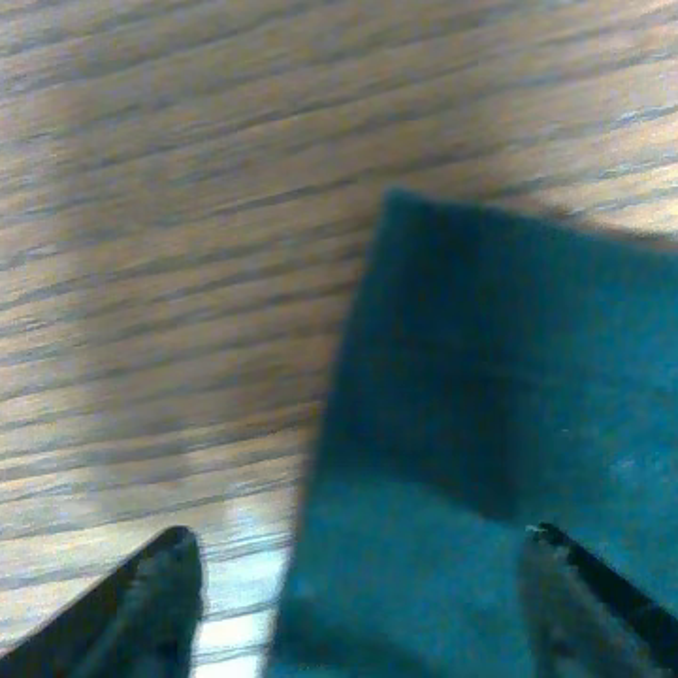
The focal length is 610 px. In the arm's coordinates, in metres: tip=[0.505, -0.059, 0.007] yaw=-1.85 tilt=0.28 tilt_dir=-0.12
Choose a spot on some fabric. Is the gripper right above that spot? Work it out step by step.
Fabric: pixel (611, 388)
Where the gripper would land: (360, 517)
Offset right in the image: about 0.042 m
Offset up in the image: about 0.025 m
Image right, in the arm's axes = (cos(yaw), sin(yaw)) = (cos(-1.85), sin(-1.85)) = (-0.276, -0.961)
Image up, in the arm's axes = (-sin(yaw), cos(yaw)) = (0.961, -0.276)
Move = offset right * image right + offset up * image up = 0.042 * (-0.276, -0.961) + 0.025 * (0.961, -0.276) = (0.012, -0.047) m
New position = tip + move = (0.505, -0.059) + (0.012, -0.047) = (0.517, -0.106) m
Length of the move = sqrt(0.012^2 + (-0.047)^2) = 0.049 m
Lined up (within 0.02 m)? 0.049 >= 0.02, so no
